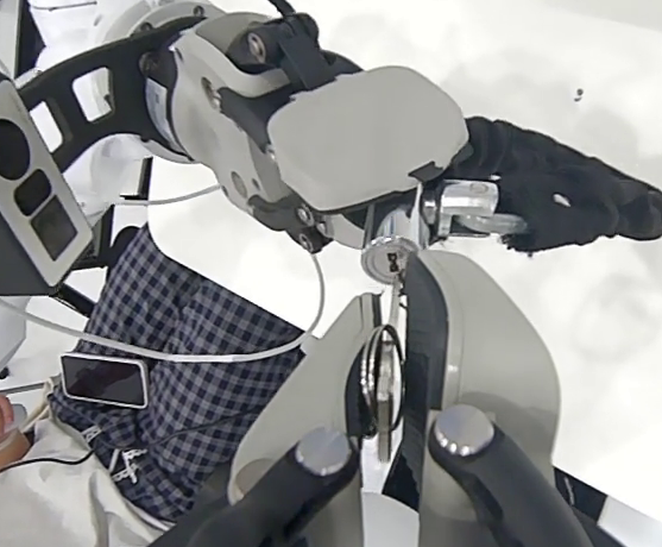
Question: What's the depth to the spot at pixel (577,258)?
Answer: 424 millimetres.

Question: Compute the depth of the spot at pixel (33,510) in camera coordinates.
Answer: 808 millimetres.

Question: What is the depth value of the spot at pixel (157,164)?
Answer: 709 millimetres.

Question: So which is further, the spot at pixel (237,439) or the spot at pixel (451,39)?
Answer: The spot at pixel (237,439).

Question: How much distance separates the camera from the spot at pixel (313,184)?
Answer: 183 millimetres.

